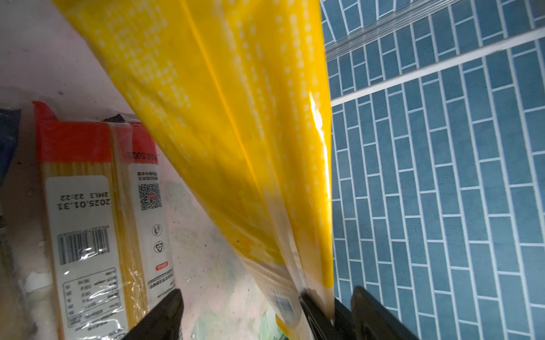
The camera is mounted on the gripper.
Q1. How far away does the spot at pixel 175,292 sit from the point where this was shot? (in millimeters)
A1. 89 millimeters.

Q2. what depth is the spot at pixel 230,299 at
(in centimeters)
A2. 29.2 centimeters.

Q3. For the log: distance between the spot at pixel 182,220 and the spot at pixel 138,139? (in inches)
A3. 4.0 inches.

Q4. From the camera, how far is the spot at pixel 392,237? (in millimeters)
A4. 565 millimeters.

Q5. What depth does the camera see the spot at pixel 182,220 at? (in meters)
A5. 0.236 meters.

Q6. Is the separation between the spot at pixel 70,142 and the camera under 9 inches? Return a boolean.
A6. True

